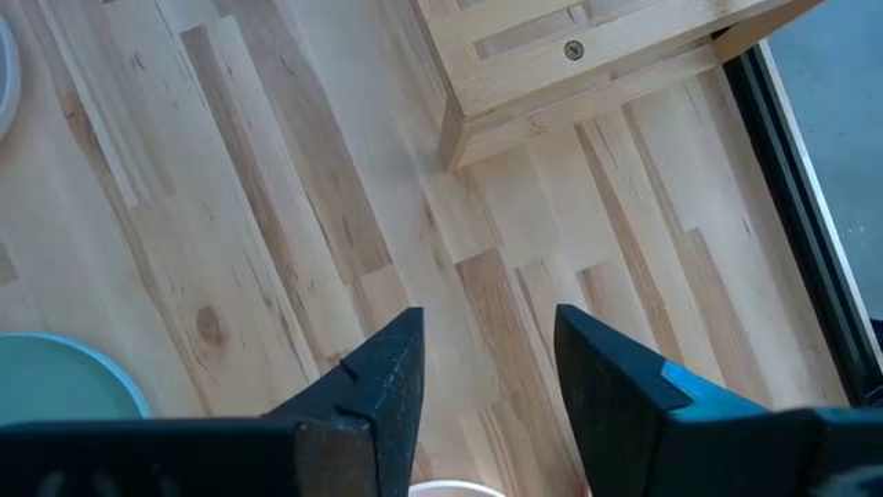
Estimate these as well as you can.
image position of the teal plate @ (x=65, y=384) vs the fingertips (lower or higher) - lower
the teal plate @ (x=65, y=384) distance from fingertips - 39.6 centimetres
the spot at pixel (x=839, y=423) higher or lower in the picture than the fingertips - lower
